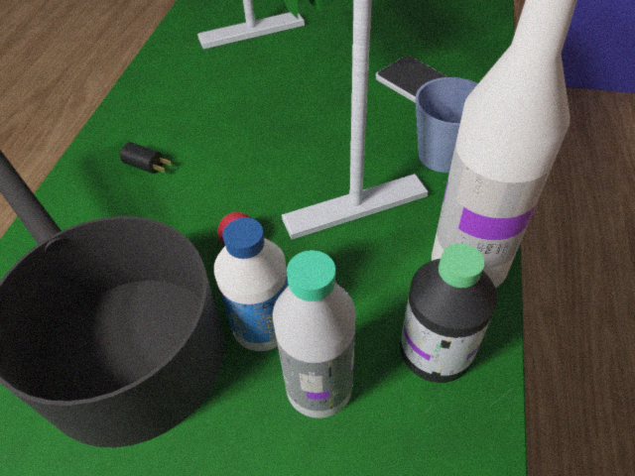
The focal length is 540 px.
what is distance of the cup near column 443, row 107 to the camera
Measure in centimeters. Return JSON.
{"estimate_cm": 63.1}
Which is nearer to us in this shot, the bottle near column 446, row 314 or the pot near column 106, row 324? Return JSON.
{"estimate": "bottle"}
What's the range from the camera to the surface at column 121, row 209? Measure in centimeters. Return JSON.
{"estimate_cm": 60.6}
